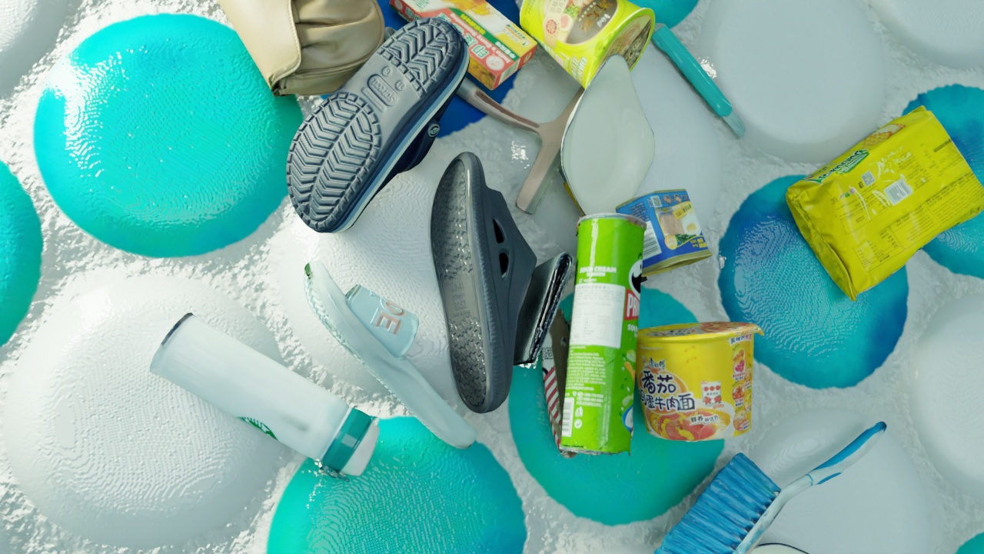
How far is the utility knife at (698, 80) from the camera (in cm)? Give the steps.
Opposite edges: (655, 28), (744, 133)
Actual span across the view ≈ 17.0 cm
Apparent span = √((744 − 655)² + (133 − 28)²) = 138 px
Focal length ≈ 710 px
Distance from the camera = focal length × actual span / apparent span = 710 × 17.0 / 138 = 87.5 cm
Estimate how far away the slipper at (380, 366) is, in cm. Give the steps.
Opposite edges: (305, 264), (476, 434)
Actual span across the view ≈ 24.2 cm
Apparent span = √((476 − 305)² + (434 − 264)²) = 241 px
Distance from the camera = focal length × actual span / apparent span = 710 × 24.2 / 241 = 71.3 cm
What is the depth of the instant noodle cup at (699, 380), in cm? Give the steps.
Opposite edges: (636, 380), (752, 380)
Actual span across the view ≈ 12.4 cm
Apparent span = 752 − 636 = 116 px
Distance from the camera = focal length × actual span / apparent span = 710 × 12.4 / 116 = 75.9 cm
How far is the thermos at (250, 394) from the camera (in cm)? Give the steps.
Opposite edges: (163, 339), (372, 453)
Actual span across the view ≈ 23.3 cm
Apparent span = √((372 − 163)² + (453 − 339)²) = 238 px
Distance from the camera = focal length × actual span / apparent span = 710 × 23.3 / 238 = 69.5 cm
